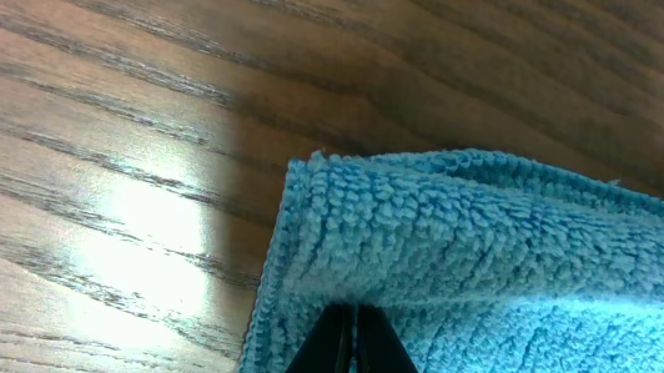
The camera sees pixel (156, 137) at a depth of 82mm.
The distance from the camera to pixel (411, 141) is 86mm.
As the crow flies, pixel (161, 203) to pixel (60, 222) is 21mm.
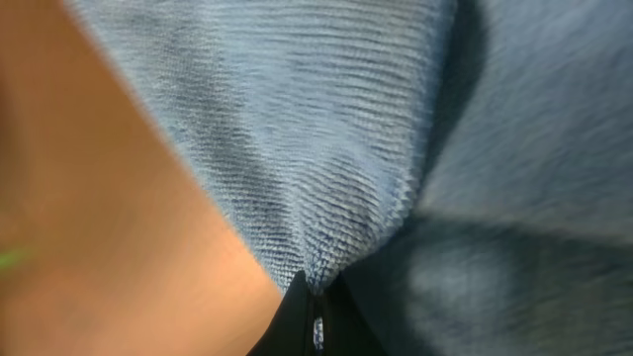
The camera sees pixel (352, 304) at a depth of 71mm.
The distance from the camera to pixel (446, 232) is 78mm.
As the crow flies, pixel (446, 232) to pixel (81, 211) is 179mm.
